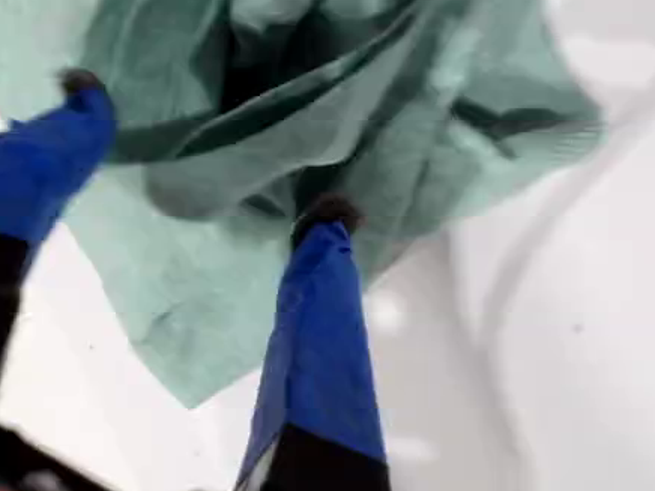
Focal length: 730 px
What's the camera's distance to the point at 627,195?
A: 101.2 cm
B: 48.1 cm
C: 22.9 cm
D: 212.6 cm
C
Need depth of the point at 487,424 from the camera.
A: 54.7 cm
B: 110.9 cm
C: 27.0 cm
C
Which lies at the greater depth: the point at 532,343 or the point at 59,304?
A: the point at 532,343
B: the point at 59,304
B
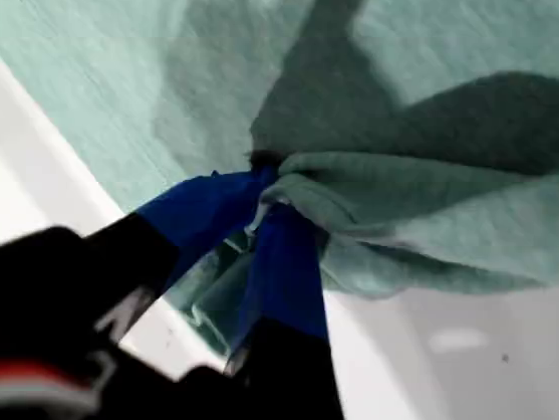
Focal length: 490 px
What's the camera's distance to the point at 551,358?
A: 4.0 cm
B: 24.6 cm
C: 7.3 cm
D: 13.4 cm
D
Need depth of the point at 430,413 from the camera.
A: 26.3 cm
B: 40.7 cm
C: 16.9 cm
C
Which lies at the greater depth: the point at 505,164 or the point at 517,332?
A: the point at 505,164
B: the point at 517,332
B
